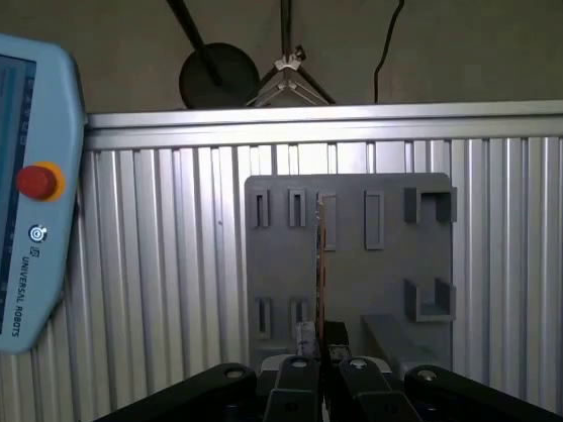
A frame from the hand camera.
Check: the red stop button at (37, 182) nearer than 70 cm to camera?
yes
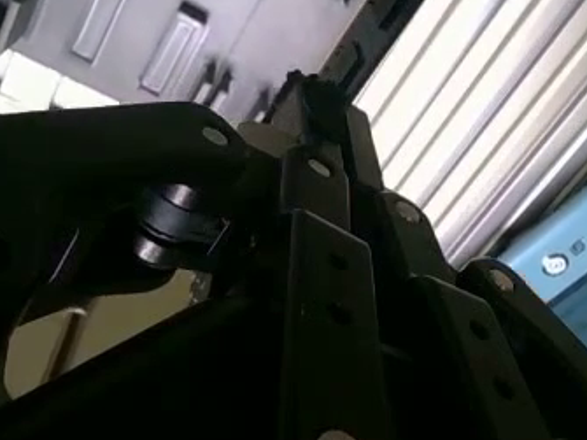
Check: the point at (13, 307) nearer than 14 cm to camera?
yes
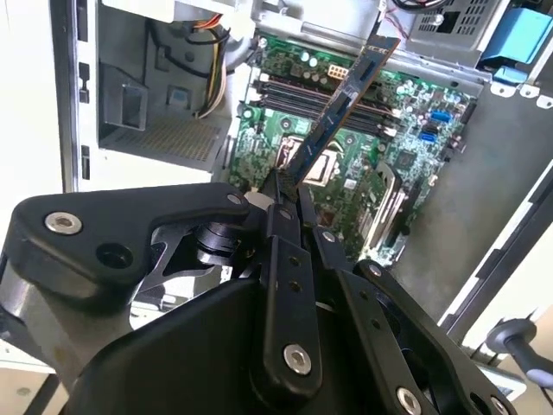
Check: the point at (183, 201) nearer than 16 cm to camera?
yes
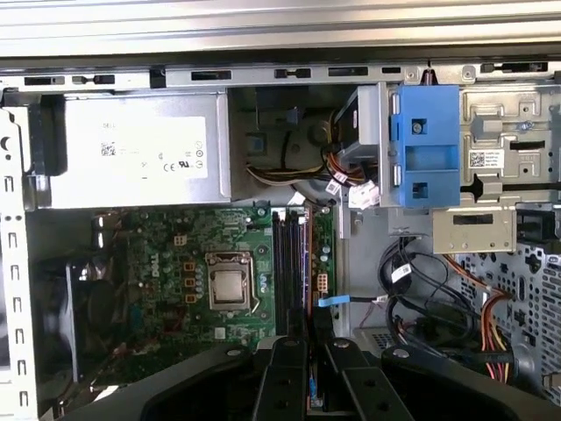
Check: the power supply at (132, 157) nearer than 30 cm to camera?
yes
